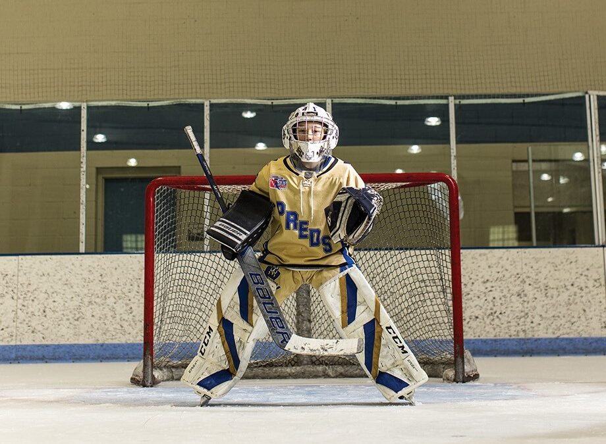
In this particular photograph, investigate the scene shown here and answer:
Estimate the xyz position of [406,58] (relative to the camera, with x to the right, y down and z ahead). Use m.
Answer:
(0.80, -1.27, 6.02)

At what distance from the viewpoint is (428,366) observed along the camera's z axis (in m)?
3.80

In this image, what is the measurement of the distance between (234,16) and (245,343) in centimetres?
413

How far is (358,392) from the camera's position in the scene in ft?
10.2

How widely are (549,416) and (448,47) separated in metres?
4.30

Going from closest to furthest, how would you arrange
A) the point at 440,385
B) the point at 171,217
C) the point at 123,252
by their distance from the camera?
the point at 440,385 < the point at 171,217 < the point at 123,252

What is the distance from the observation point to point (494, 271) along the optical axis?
4992 mm

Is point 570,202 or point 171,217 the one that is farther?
point 570,202

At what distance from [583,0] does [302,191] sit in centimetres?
464

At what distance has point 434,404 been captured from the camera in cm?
262

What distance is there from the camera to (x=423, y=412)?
93.5 inches

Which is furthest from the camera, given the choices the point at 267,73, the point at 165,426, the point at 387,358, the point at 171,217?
the point at 267,73

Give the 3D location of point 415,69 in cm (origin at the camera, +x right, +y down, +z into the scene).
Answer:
(86, -118, 598)

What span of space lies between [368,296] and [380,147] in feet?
10.7

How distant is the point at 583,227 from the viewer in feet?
17.6

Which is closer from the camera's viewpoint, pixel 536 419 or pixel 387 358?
pixel 536 419

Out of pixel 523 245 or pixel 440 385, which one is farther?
pixel 523 245

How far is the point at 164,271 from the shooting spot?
13.8 feet

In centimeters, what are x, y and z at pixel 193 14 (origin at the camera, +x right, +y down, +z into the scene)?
(-86, -165, 616)

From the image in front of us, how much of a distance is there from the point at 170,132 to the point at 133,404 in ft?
10.8

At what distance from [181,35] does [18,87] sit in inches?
51.9

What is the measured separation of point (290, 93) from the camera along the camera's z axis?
19.4ft

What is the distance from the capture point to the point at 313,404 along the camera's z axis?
262 cm
